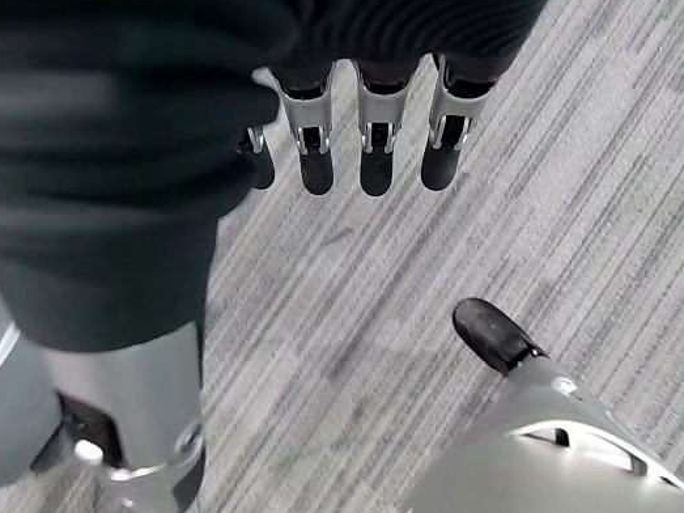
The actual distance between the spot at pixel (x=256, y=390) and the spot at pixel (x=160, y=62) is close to 615 millimetres.
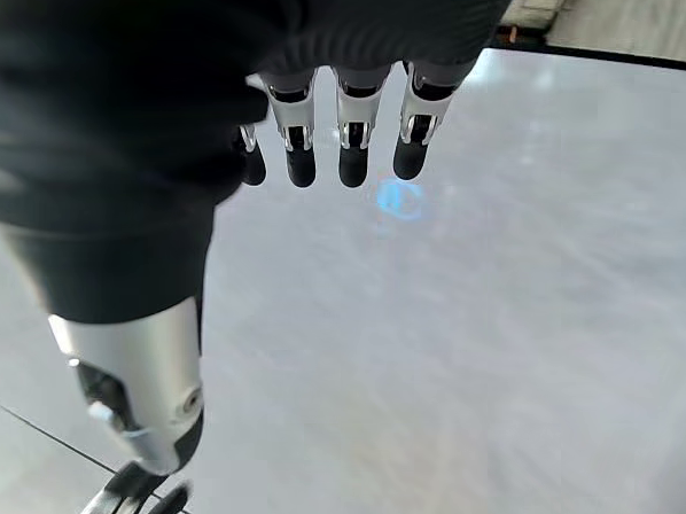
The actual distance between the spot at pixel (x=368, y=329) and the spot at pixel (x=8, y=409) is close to 709 millimetres.
